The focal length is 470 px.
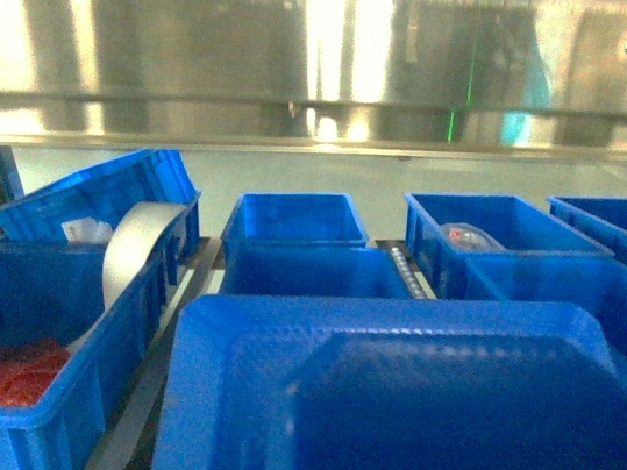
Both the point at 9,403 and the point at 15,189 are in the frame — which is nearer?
the point at 9,403

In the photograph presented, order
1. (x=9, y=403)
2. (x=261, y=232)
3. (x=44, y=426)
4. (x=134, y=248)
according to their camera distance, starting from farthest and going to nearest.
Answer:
(x=261, y=232) → (x=134, y=248) → (x=9, y=403) → (x=44, y=426)

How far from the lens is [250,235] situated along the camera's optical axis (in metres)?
1.394

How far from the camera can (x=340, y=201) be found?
1.366 metres

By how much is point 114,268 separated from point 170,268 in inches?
7.64

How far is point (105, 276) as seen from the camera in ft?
2.964

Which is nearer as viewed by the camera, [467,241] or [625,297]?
[625,297]

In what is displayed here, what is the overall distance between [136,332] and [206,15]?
0.665 metres

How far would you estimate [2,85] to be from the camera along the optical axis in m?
0.283

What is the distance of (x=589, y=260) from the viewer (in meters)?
0.973

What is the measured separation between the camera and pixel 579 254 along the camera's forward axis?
978mm

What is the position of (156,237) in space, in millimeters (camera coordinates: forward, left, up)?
(890, 298, -6)

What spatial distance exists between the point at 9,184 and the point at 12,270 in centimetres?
26.2

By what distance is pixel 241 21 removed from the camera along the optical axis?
27.2 cm

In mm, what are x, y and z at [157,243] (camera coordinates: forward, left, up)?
(958, 318, -19)

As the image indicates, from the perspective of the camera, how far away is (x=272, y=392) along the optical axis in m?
0.137

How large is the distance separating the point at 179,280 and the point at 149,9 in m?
0.935

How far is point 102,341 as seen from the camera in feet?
2.054

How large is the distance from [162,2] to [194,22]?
19 mm

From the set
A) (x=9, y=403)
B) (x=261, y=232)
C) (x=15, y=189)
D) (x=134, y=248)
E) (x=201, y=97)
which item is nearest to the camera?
(x=201, y=97)

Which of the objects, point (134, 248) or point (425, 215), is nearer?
point (134, 248)

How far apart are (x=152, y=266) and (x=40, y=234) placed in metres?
0.287

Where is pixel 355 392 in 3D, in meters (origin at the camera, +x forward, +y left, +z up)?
(0.135, -0.012, -0.046)
